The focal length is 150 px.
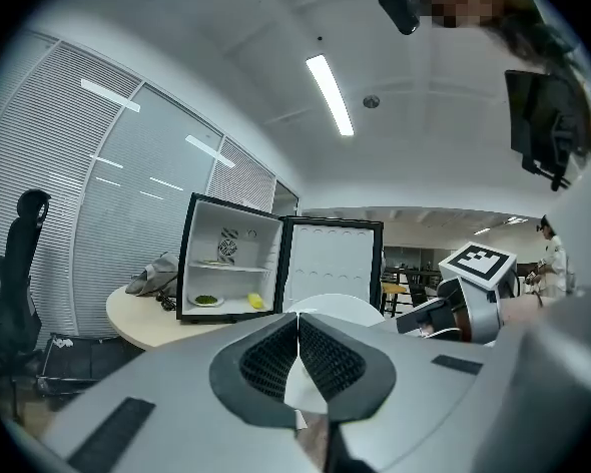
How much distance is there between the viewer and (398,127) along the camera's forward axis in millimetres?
2083

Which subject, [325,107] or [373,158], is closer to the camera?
[325,107]

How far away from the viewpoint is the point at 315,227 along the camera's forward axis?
637 mm

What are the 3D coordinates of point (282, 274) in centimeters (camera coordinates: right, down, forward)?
(-5.3, 16.1, 63.2)

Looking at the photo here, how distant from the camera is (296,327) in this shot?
3.94 inches

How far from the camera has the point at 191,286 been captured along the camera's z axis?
24.18 inches

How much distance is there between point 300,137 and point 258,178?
1.43m

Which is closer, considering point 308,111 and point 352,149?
point 308,111

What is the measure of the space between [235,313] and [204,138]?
184.8cm

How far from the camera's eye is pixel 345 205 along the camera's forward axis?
2.88 m

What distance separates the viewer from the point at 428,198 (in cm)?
216.8

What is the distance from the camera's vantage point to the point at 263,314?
0.62m

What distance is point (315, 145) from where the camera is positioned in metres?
2.96

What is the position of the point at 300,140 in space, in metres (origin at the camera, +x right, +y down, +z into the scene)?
(0.095, -2.001, 2.850)

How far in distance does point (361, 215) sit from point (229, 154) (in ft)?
8.69

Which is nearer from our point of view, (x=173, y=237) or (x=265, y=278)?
(x=265, y=278)

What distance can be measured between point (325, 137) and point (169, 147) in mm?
2665

